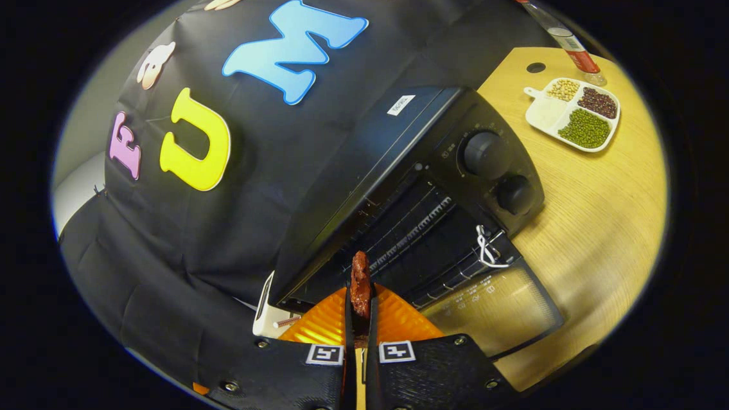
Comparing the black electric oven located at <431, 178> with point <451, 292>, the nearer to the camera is the black electric oven located at <431, 178>.
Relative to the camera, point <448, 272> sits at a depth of 0.217 metres.
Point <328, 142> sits 0.505 metres from the camera.
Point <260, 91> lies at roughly 0.398 metres from the camera.
